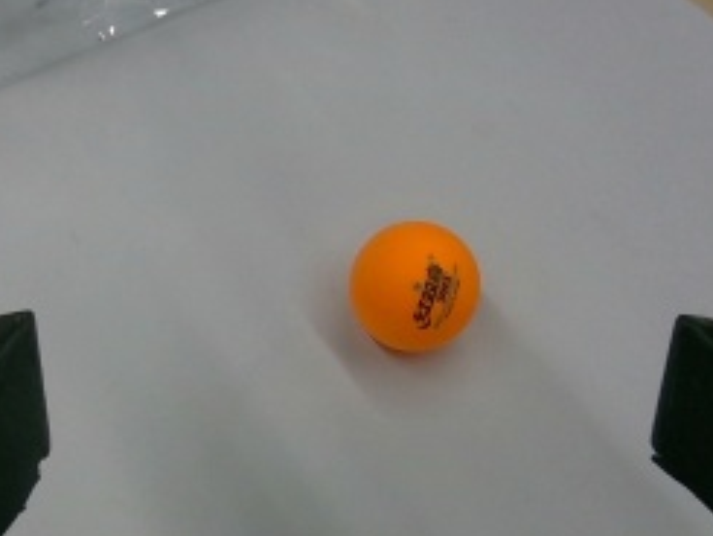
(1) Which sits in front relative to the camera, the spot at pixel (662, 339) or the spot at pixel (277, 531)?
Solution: the spot at pixel (277, 531)
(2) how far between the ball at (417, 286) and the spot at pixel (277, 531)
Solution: 8.0 cm
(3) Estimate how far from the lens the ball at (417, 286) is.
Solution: 18.0 cm
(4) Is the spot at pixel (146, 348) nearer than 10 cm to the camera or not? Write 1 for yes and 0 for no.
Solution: 0
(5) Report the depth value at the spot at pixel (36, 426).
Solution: 7.6 cm
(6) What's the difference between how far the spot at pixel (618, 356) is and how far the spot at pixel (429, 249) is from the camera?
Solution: 3.5 cm
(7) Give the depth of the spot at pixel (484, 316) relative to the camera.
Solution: 21.9 cm
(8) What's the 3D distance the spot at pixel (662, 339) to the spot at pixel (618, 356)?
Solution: 1.9 cm
